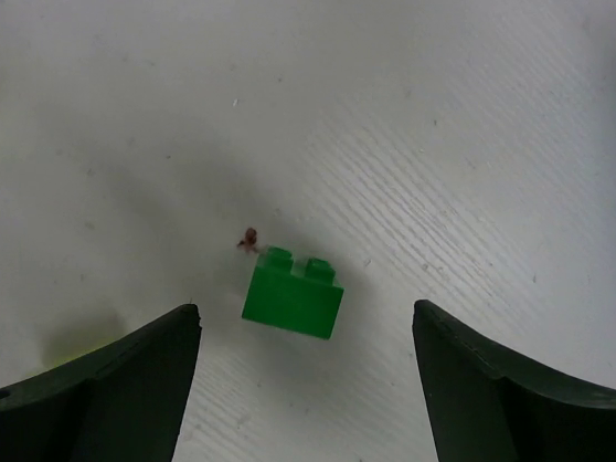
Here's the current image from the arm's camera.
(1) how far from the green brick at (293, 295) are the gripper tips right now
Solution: 0.7 cm.
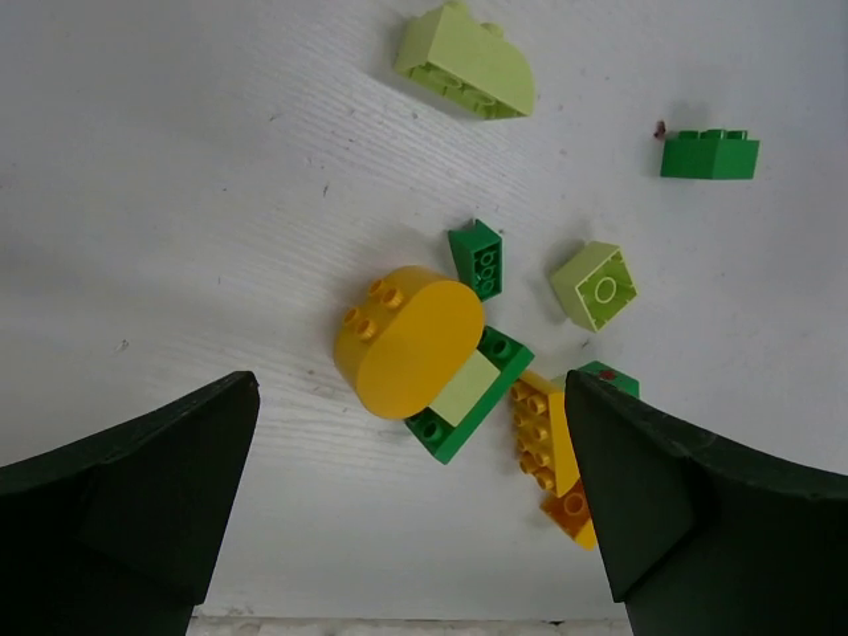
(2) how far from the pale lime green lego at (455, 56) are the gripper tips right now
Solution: 11.3 cm.
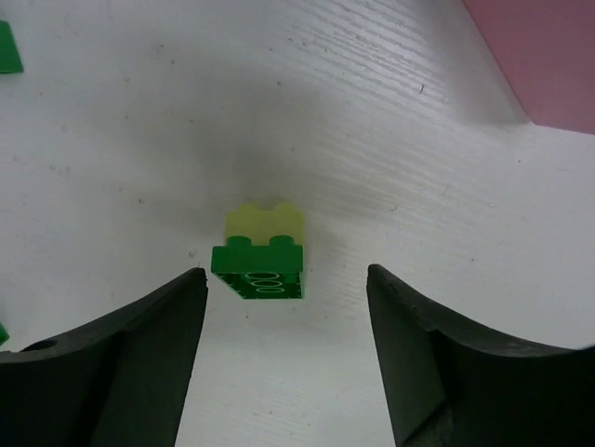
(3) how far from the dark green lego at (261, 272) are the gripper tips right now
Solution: 1.8 cm.
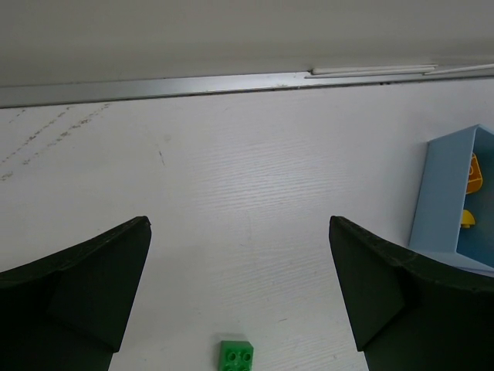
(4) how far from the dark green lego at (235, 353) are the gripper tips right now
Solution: 21.8 cm.
